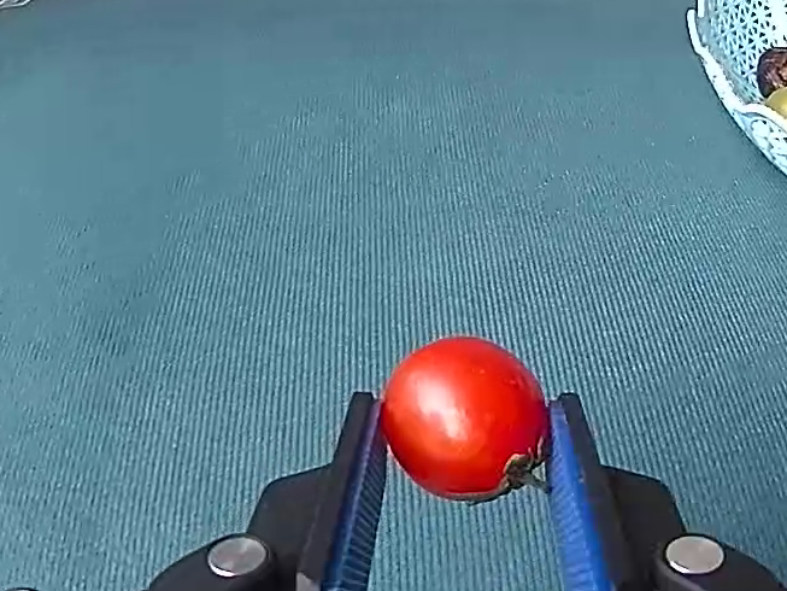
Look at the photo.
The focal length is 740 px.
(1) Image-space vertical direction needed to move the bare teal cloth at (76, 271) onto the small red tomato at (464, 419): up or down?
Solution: Down
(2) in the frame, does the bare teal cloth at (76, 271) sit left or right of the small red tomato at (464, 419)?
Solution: Left
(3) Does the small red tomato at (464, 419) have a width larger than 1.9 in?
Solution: No
